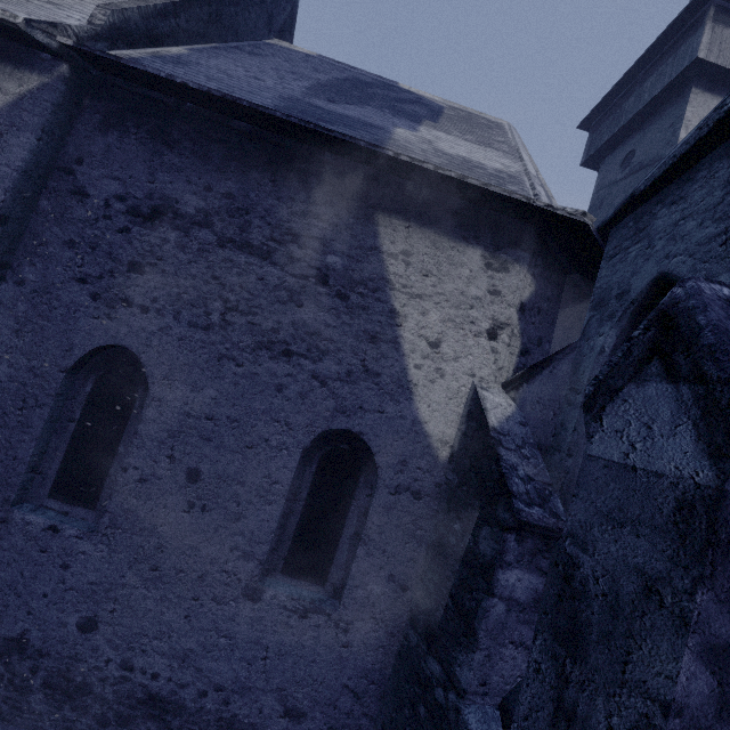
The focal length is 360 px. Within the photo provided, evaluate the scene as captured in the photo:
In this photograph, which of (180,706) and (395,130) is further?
(395,130)

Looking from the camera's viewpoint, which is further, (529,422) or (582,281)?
(582,281)

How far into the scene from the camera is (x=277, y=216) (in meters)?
4.55

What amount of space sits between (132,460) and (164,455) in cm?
36

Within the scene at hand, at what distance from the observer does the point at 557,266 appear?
520 centimetres

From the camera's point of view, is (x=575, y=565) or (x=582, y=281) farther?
(x=582, y=281)

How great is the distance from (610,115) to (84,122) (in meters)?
13.1

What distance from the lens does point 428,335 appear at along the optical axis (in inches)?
178

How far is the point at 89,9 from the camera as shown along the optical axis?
4.81 meters

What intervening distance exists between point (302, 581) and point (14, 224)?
5.39m

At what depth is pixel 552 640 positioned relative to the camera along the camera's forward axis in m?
1.49

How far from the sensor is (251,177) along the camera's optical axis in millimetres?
4570

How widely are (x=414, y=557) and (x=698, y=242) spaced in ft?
13.5

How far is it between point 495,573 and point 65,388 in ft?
16.9

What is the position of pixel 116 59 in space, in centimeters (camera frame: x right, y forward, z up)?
(-276, 406, 340)

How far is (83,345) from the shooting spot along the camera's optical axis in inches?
170

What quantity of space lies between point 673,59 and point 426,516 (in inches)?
469

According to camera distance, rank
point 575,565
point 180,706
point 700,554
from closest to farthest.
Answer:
point 700,554
point 575,565
point 180,706

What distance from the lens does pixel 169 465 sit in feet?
13.9

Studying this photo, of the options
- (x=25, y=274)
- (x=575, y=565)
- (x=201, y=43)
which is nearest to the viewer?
(x=575, y=565)

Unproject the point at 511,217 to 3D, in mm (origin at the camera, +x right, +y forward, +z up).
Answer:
(1884, 4691, 1899)

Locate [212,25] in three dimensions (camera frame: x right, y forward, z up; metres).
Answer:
(-2.68, 6.41, 5.96)

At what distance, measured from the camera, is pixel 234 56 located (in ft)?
20.7
